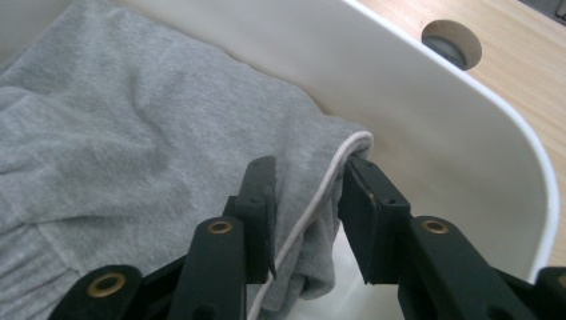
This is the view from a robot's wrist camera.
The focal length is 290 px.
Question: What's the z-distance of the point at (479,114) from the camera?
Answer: about 8.7 centimeters

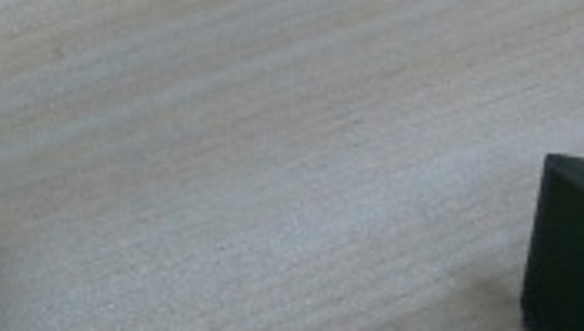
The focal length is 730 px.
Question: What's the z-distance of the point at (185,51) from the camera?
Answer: about 12.2 centimeters

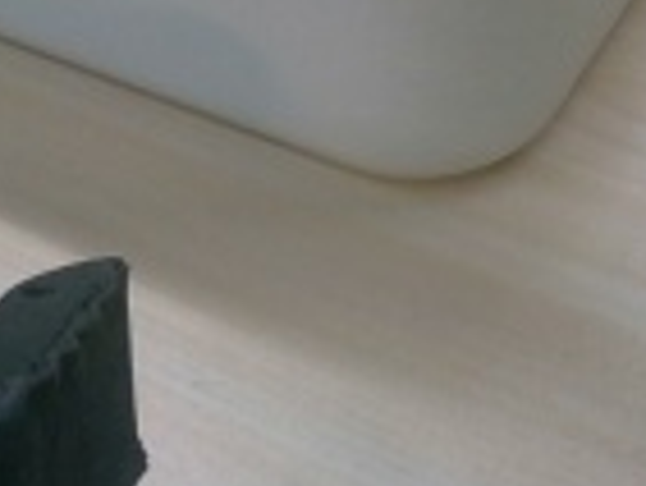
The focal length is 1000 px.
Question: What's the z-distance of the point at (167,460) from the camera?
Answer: about 17.1 centimeters

